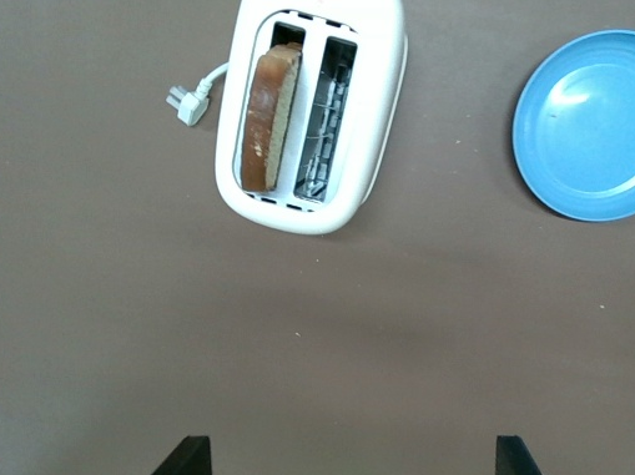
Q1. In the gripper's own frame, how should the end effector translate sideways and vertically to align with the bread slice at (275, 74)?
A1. Left by 6.4 centimetres, then up by 17.5 centimetres

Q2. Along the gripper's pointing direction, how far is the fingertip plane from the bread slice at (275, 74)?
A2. 17.4 centimetres

